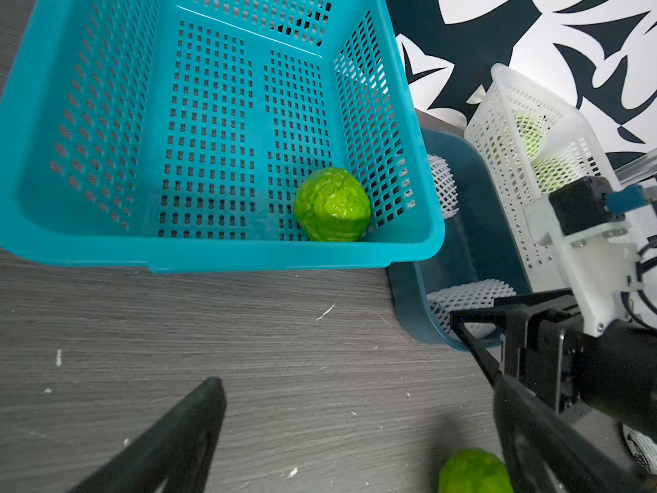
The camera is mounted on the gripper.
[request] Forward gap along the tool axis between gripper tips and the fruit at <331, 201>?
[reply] 16.2 cm from the fingertips.
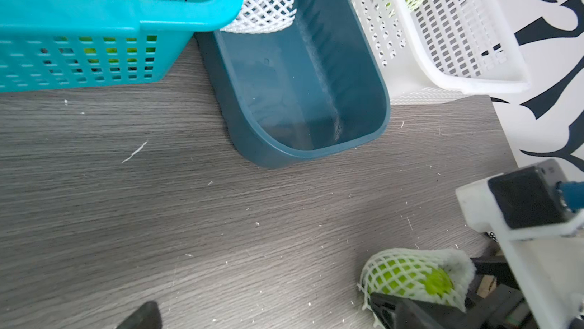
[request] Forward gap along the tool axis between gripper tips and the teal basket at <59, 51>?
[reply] 8.3 cm from the fingertips.
